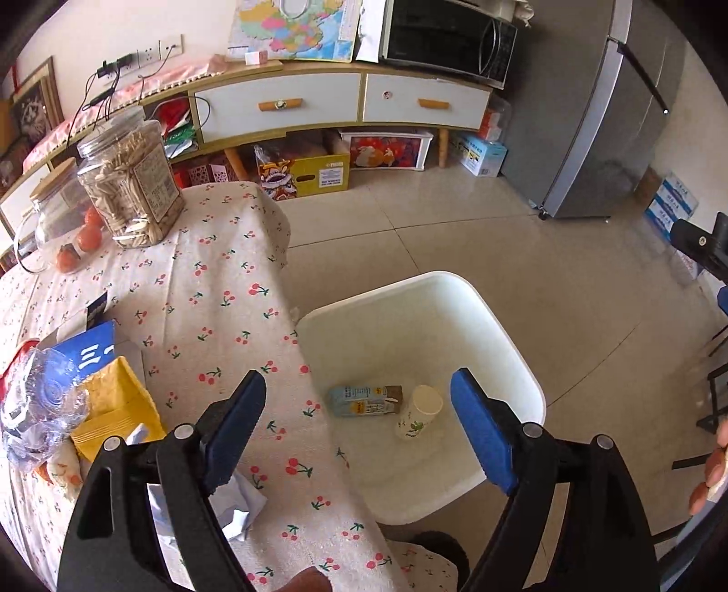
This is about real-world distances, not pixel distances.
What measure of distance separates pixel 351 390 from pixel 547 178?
1.006 m

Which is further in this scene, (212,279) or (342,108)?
(342,108)

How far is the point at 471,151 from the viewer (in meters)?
0.988

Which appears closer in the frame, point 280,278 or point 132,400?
point 132,400

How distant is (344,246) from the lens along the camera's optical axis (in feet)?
2.329

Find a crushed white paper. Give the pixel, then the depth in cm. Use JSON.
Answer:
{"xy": [237, 506], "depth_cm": 11.5}

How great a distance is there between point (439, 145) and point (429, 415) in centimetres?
97.0

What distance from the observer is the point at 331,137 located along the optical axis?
87.0 centimetres

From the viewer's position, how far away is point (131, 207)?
214 mm

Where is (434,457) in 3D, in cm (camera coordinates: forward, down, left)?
(39.2, 25.3, -12.3)

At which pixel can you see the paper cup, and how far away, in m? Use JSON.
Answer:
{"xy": [419, 412], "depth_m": 0.356}

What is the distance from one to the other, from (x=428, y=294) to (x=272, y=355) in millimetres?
208

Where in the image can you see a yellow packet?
[116,419]

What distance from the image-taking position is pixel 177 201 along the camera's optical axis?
27.5 cm

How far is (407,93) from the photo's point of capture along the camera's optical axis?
683mm

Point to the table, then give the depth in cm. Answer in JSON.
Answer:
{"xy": [219, 283], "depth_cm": 23.5}

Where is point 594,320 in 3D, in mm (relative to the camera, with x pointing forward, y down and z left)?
(643, 59, -732)

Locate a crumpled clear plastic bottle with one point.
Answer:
(36, 410)

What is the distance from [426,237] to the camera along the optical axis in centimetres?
75.8

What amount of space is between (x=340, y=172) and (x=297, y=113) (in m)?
0.231

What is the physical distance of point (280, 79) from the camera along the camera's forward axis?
55.5 centimetres

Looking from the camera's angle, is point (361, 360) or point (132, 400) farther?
point (361, 360)

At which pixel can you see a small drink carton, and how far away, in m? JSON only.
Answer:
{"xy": [364, 401], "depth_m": 0.436}
